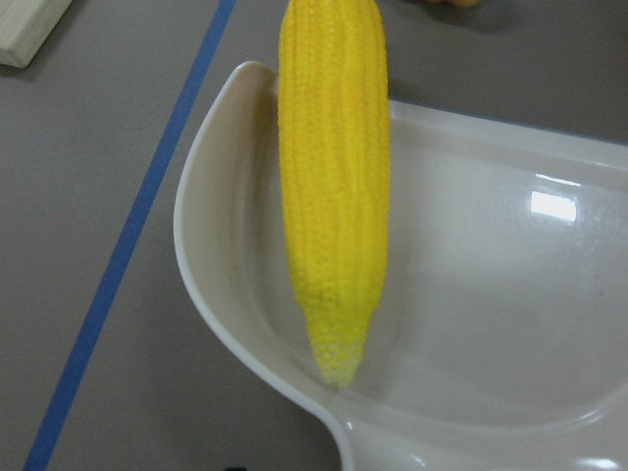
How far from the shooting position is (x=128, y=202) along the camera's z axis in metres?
0.239

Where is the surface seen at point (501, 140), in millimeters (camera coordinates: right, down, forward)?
(96, -50, 233)

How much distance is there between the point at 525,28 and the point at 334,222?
0.181 meters

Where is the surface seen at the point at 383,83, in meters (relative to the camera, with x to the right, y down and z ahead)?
(0.029, -0.066, 0.194)

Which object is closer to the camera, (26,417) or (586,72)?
(26,417)

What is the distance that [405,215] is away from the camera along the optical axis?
22.2 cm

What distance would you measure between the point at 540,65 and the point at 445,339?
0.162 m

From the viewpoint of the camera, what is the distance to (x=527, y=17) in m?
0.263

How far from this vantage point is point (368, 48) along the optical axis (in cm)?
19.1

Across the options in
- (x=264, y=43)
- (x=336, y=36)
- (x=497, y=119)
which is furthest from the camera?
(x=264, y=43)

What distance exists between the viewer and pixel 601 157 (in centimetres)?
22.5

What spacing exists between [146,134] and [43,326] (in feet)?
0.368

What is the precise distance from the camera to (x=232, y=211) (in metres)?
0.218

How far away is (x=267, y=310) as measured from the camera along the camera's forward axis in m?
0.209

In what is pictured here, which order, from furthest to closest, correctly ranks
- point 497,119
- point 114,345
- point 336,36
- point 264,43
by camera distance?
point 264,43 → point 497,119 → point 114,345 → point 336,36

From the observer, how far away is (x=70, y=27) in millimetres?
291

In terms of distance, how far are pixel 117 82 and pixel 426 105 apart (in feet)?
0.591

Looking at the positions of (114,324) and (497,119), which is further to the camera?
(497,119)

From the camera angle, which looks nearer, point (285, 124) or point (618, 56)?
point (285, 124)

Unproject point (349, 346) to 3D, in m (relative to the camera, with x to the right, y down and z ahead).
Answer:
(0.014, 0.043, 0.179)

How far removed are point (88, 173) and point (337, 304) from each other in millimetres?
162

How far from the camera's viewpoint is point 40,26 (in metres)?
0.280

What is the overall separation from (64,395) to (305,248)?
0.427 ft
